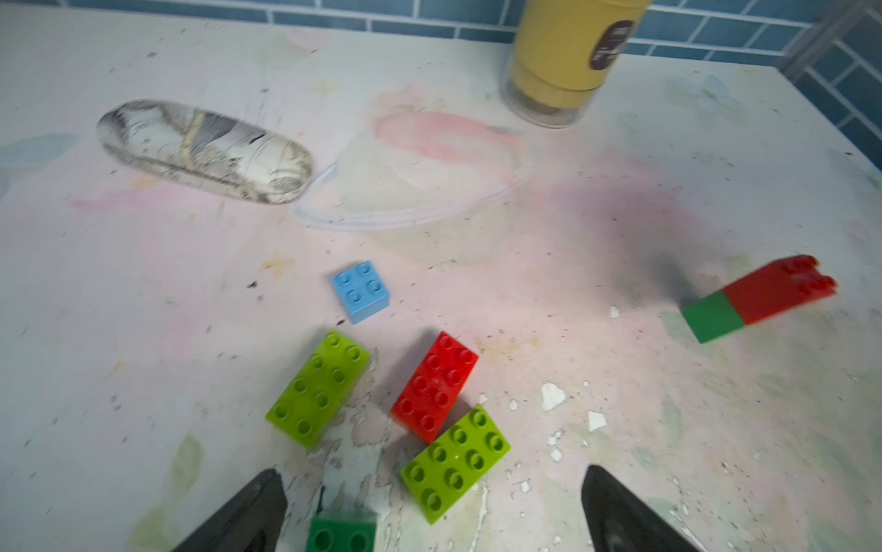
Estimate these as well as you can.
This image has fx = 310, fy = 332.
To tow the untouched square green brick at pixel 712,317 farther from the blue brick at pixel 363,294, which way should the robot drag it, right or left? Right.
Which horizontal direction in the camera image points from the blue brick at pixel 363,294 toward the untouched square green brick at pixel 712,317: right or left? Right.
